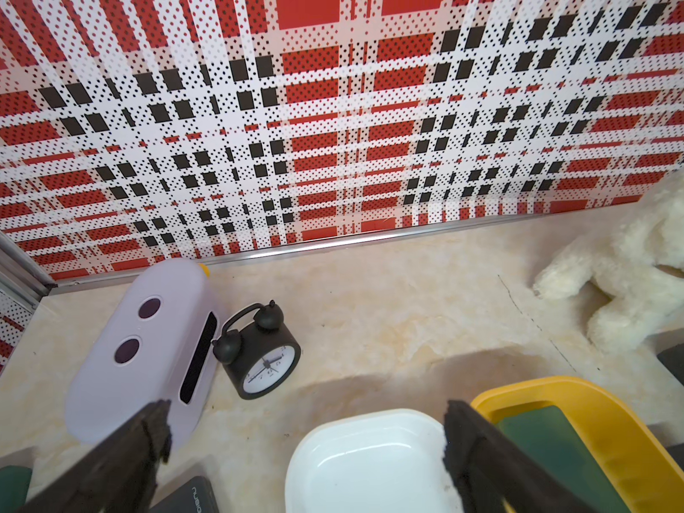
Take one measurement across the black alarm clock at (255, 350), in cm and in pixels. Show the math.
Physical span ≈ 8.3 cm
Edges: (224, 369), (289, 331)
Span in the image = sqrt((289 - 224)^2 + (369 - 331)^2) = 75 px
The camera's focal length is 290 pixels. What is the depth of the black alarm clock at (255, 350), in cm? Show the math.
Depth = focal length * physical span / span in the image = 290 * 8.3 / 75 = 32.1 cm
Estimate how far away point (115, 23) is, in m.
0.29
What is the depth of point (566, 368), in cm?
35.7
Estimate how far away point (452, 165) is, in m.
0.49
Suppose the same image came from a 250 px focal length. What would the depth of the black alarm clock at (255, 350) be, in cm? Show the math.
Depth = focal length * physical span / span in the image = 250 * 8.3 / 75 = 27.7 cm
